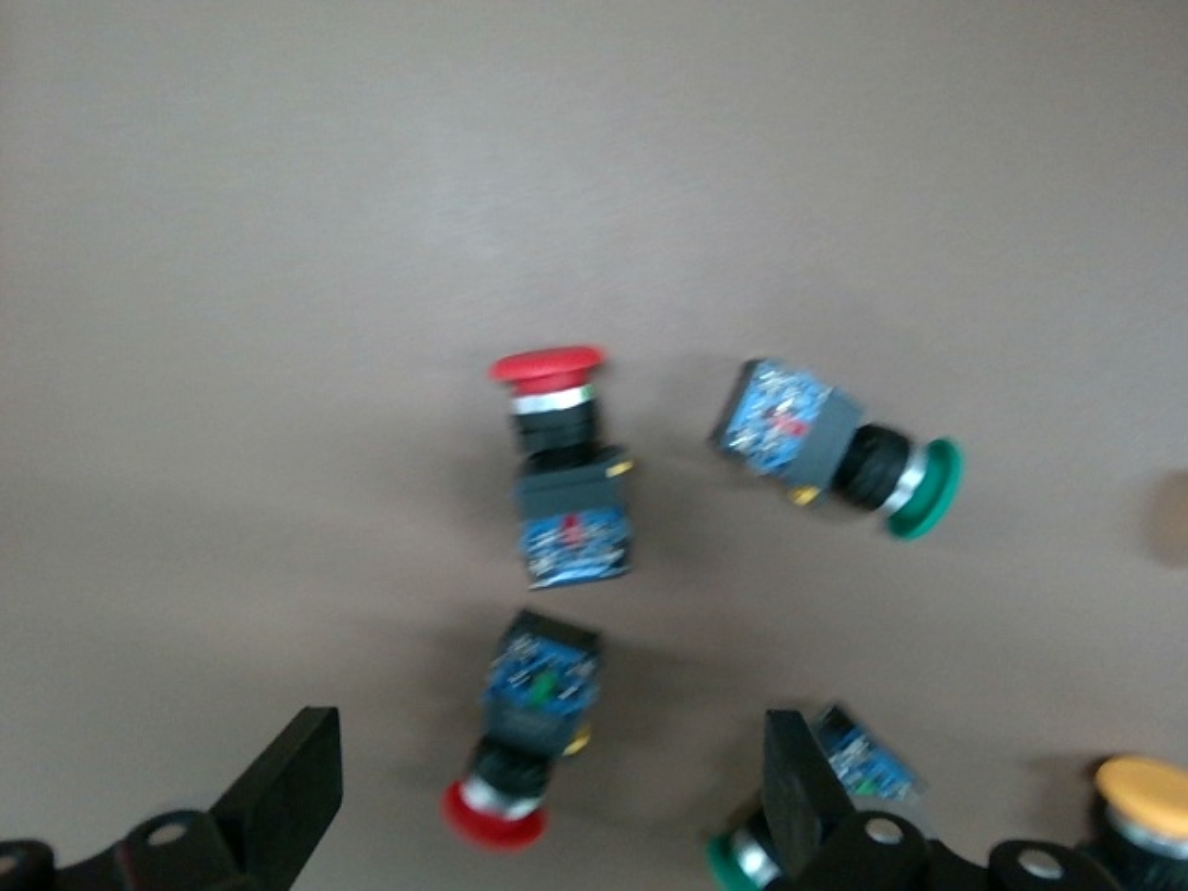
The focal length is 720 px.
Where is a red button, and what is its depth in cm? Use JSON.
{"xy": [554, 370], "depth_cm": 23.4}
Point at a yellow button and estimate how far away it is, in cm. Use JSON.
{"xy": [1140, 787], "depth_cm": 27.3}
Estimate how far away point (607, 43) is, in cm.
24.4
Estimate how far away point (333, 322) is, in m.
0.255
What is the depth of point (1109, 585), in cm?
27.6
